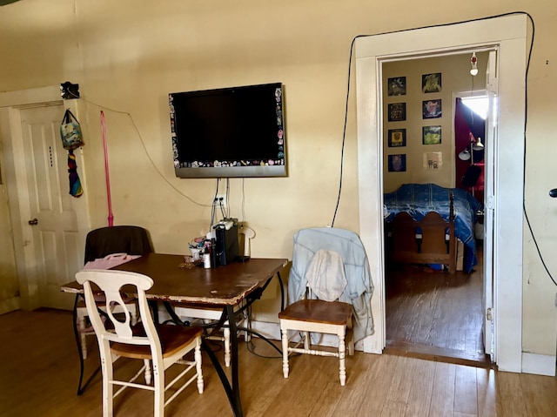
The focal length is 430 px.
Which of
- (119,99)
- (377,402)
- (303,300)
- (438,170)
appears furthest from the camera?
(438,170)

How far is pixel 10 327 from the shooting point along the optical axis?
12.2ft

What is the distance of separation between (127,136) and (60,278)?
1.57 m

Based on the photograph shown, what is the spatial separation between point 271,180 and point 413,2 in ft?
4.75

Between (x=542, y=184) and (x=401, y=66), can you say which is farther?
(x=401, y=66)

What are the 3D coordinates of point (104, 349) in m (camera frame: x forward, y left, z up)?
(2.26, 0.90, -0.73)

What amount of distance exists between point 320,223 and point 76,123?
7.41 feet

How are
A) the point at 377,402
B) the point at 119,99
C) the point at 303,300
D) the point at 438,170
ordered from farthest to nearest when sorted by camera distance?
the point at 438,170 > the point at 119,99 > the point at 303,300 > the point at 377,402

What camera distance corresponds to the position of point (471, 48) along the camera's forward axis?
8.34ft

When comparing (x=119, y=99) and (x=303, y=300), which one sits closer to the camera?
(x=303, y=300)

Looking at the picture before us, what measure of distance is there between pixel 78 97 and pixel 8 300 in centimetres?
207

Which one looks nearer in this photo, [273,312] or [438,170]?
[273,312]

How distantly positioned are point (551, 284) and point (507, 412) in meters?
0.79

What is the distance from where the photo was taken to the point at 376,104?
2.78 meters

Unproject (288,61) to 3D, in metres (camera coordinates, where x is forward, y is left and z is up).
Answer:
(2.95, -0.07, 1.00)

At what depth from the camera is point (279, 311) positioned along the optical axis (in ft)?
10.6

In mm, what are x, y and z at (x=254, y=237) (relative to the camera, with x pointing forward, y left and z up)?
(3225, 178, -214)

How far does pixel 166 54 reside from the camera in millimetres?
3305

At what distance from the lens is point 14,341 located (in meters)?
3.42

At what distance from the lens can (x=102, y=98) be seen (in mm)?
3584

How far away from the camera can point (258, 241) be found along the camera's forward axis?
3.22 m

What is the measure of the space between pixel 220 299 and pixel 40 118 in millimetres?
2937

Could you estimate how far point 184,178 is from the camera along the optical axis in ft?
11.1
